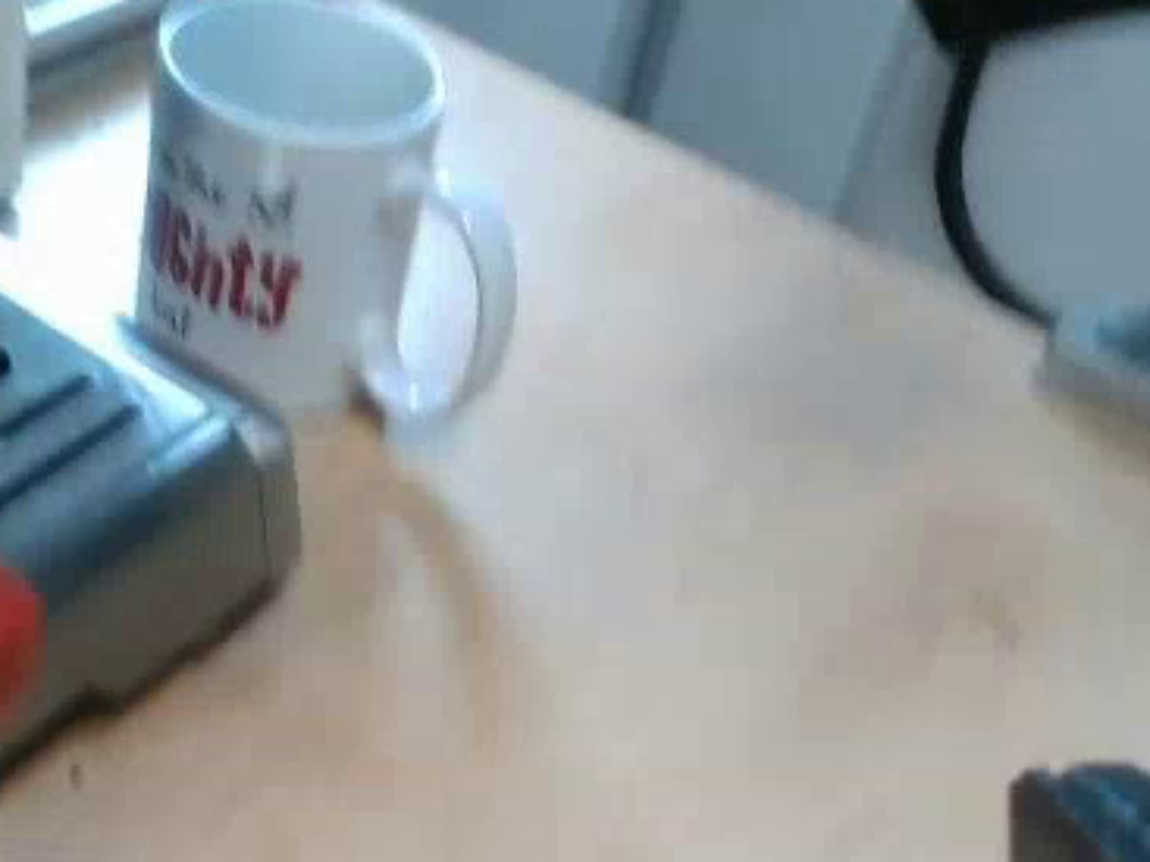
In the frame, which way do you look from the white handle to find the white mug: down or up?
up
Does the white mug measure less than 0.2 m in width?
yes
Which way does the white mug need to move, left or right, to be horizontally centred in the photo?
right
